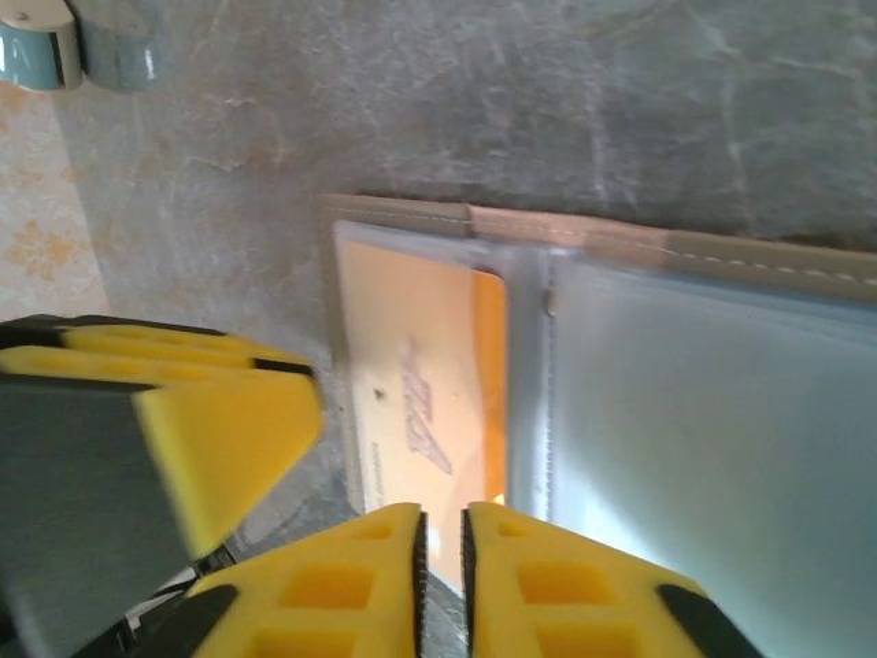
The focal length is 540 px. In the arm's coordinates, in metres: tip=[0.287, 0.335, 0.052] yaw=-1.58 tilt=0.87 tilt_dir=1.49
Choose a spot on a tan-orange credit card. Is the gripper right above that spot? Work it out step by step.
Tan-orange credit card: pixel (425, 321)
Going straight down, the gripper lands at: (560, 454)
Error right in the image ≈ -0.042 m
Error up in the image ≈ 0.017 m
Image right, in the arm's axes = (cos(yaw), sin(yaw)) = (cos(-1.58), sin(-1.58)) = (-0.009, -1.000)
Image up, in the arm's axes = (-sin(yaw), cos(yaw)) = (1.000, -0.009)
Move = error right × image right + error up × image up = -0.042 × (-0.009, -1.000) + 0.017 × (1.000, -0.009) = (0.017, 0.042) m
New position = tip + move = (0.287, 0.335) + (0.017, 0.042) = (0.304, 0.377) m
Distance to move = √(0.017² + 0.042²) = 0.045 m
Lined up (within 0.02 m)? 0.045 ≥ 0.02, so no
